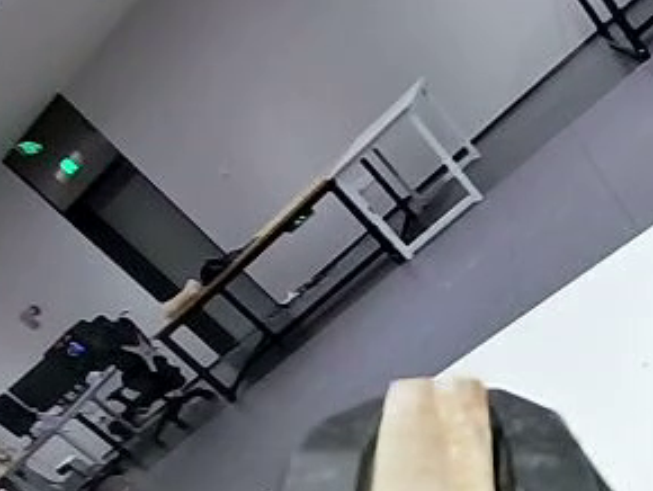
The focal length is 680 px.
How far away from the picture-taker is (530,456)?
2.72 inches

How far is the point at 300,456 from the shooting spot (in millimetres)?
78

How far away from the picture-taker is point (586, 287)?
16.19 inches

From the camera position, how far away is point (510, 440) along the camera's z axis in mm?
73

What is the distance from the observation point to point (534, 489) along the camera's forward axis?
0.212 ft
